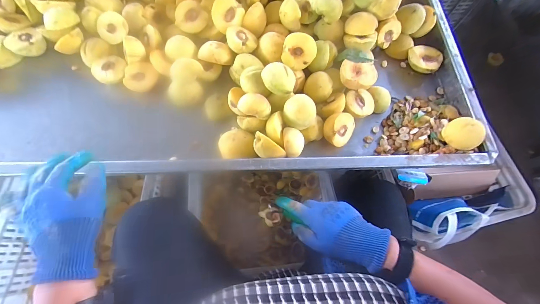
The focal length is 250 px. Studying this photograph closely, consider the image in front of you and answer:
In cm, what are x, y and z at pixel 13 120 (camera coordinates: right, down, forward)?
(-52.5, -6.4, 50.4)

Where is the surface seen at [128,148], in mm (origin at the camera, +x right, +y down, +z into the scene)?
(-282, -6, 492)

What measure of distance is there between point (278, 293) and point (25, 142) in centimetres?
56.4

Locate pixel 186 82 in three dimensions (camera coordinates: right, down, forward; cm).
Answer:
(-17.1, -14.1, 50.2)

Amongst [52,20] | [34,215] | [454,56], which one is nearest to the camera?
[34,215]

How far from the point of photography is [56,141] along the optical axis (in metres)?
0.489

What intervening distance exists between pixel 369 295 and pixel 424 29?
0.643 meters

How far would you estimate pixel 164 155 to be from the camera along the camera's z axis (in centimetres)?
48.9

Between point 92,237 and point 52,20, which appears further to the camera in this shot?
point 52,20

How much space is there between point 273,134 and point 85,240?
0.311 meters

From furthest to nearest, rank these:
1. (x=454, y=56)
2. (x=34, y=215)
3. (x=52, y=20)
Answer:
(x=454, y=56), (x=52, y=20), (x=34, y=215)

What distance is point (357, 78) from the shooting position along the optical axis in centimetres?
51.0

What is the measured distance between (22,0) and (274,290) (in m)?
0.791

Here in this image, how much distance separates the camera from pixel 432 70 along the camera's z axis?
0.570 m

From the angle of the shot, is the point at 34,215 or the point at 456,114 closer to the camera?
the point at 34,215

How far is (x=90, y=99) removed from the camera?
0.538 metres

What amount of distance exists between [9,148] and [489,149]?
0.949 m

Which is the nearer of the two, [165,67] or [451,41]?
[165,67]

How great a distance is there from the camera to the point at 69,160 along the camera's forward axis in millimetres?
340

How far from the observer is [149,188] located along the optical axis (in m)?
0.617

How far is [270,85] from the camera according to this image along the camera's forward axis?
0.476 metres

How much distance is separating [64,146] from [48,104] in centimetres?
12.1

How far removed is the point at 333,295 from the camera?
0.888 feet
